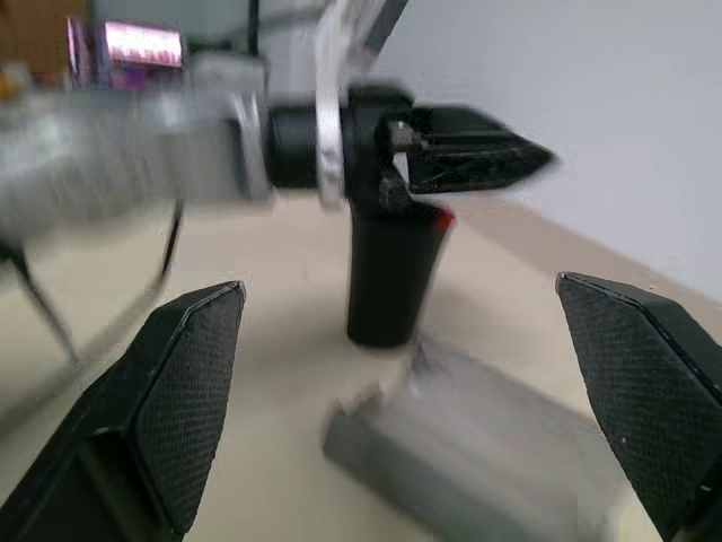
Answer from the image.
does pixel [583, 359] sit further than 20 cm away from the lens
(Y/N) N
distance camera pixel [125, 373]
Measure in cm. 6.3 cm
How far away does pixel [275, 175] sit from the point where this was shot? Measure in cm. 22.2 cm
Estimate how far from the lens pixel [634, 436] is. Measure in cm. 7.4 cm
